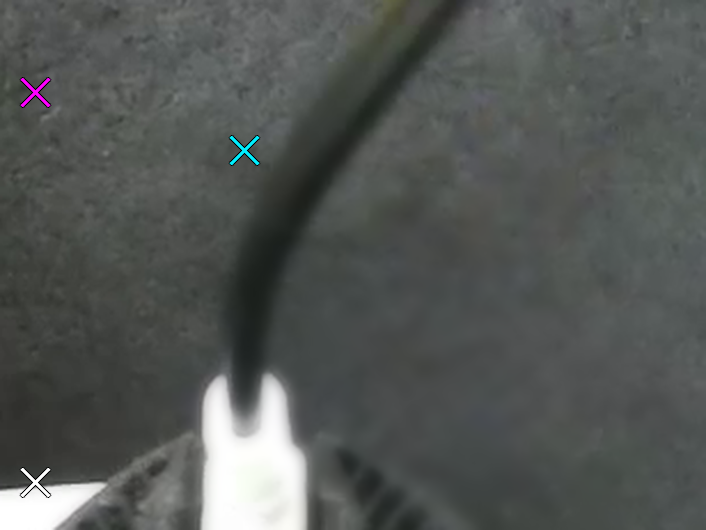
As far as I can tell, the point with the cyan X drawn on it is sixteen centimetres from the camera.
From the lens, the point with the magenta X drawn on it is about sixteen centimetres away.
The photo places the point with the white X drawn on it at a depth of fifteen centimetres.
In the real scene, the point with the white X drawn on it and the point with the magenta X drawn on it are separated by six centimetres, point to point.
